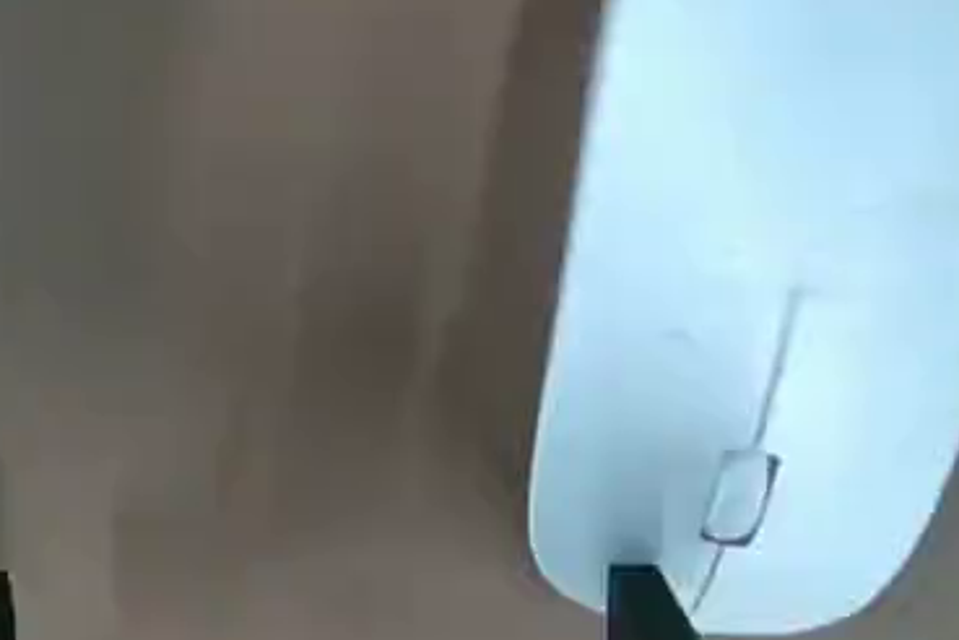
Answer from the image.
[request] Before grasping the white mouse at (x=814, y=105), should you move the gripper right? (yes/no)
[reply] Yes
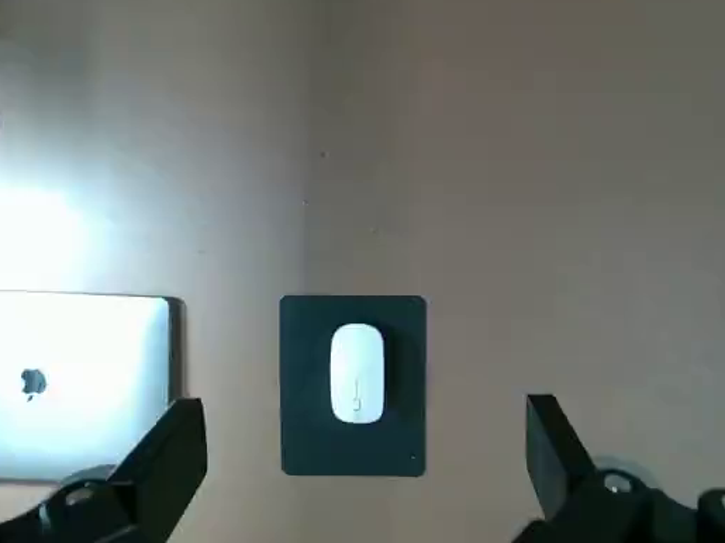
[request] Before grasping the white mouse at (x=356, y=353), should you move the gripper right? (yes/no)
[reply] No
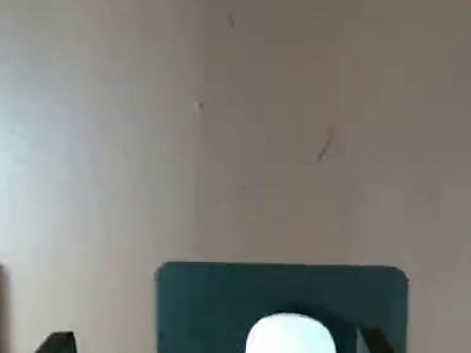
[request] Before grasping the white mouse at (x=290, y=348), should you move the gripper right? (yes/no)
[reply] Yes
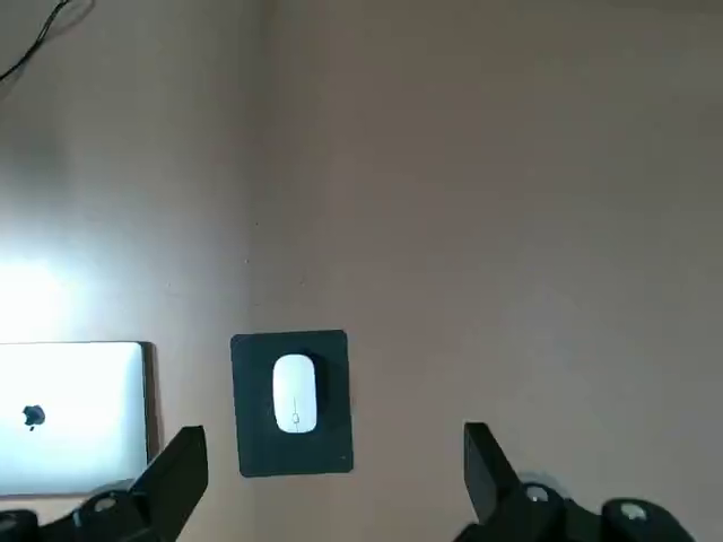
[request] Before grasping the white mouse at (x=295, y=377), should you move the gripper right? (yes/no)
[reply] No
